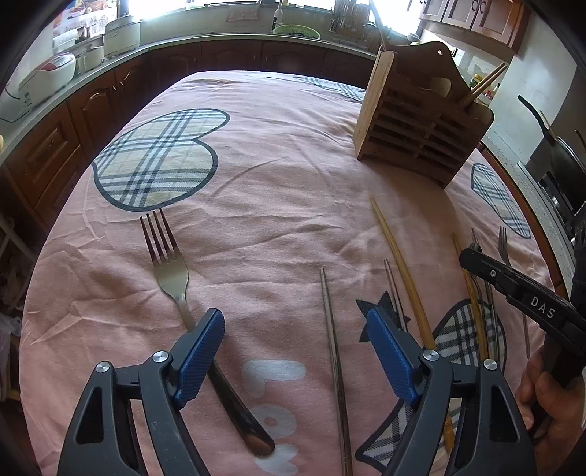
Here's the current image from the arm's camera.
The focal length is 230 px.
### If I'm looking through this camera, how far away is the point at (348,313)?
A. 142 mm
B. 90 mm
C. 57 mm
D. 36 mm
A.

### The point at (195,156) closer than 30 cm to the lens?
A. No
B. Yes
B.

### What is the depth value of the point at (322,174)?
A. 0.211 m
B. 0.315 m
A.

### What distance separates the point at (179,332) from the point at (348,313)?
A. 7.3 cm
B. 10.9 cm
B.

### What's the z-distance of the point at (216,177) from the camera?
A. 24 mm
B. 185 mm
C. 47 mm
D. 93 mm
B.

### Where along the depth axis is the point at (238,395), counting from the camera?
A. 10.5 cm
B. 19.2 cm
A.

